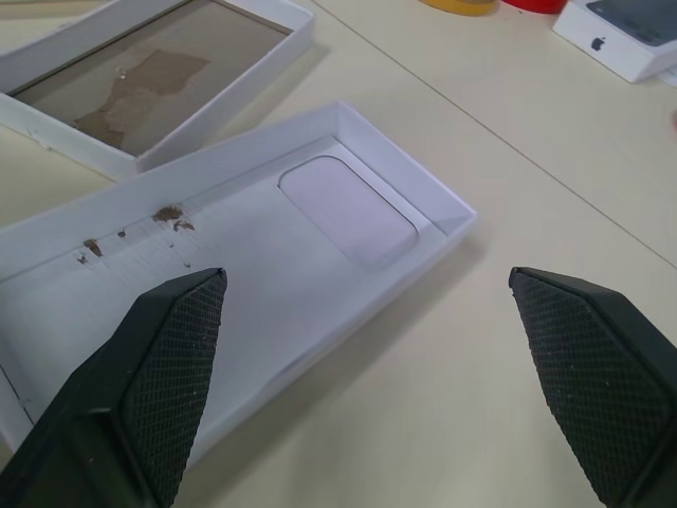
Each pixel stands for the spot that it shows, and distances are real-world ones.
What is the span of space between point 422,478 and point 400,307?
6.9cm

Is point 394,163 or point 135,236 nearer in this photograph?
point 135,236

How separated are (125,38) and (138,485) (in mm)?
287

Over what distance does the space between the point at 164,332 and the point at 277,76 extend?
24.5 centimetres

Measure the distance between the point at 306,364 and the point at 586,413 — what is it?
10.3 centimetres

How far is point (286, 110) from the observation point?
258 mm

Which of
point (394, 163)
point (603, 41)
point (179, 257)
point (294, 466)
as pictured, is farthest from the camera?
point (603, 41)

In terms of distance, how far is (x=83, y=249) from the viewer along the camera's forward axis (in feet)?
0.565

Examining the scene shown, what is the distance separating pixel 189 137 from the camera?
0.206 m

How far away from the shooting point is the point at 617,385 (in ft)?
0.215

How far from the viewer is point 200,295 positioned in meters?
0.083

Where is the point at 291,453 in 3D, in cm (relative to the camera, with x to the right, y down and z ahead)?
(-1.4, 6.8, 14.2)

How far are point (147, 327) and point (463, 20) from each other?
0.435 metres

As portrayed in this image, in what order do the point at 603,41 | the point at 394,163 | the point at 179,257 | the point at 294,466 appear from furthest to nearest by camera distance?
the point at 603,41, the point at 394,163, the point at 179,257, the point at 294,466

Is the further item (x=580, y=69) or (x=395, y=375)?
(x=580, y=69)

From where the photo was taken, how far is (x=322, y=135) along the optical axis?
0.249m

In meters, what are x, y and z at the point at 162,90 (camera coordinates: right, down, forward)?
(-0.100, -0.096, 0.242)

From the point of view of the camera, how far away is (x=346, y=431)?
0.150 metres

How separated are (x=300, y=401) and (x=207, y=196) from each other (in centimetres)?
10.9

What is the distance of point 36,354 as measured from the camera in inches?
5.70

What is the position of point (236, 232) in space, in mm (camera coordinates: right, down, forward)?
(-45, -11, 195)

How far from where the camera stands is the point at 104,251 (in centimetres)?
17.4

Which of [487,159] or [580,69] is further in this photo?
[580,69]
